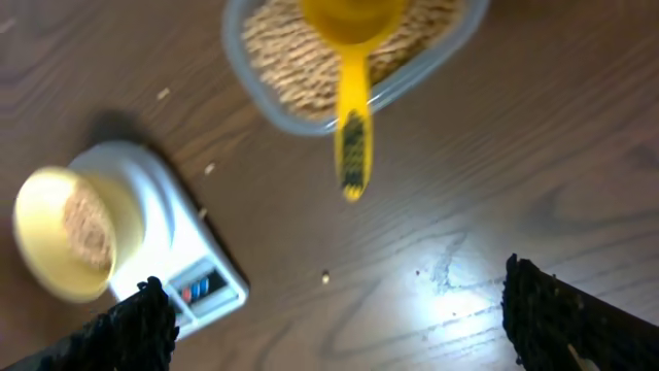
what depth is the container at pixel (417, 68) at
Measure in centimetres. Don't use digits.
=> Twenty centimetres
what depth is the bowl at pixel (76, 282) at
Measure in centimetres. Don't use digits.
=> Thirty-two centimetres
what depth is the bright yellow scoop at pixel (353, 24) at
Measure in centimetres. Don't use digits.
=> Twenty-two centimetres
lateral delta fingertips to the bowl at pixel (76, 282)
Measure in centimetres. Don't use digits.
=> Twenty-four centimetres left
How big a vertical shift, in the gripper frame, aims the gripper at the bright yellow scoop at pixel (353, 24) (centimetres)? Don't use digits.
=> Eight centimetres up
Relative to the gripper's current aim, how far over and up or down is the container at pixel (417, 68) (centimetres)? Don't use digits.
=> Five centimetres right, then five centimetres up
